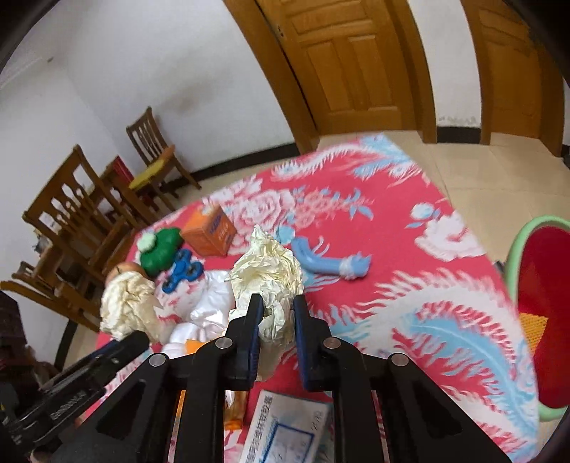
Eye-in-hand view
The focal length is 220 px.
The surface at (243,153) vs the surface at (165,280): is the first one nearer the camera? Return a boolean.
False
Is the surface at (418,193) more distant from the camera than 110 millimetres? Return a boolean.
True
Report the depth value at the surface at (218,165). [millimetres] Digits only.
1800
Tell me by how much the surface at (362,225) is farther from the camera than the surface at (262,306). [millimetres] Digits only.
96
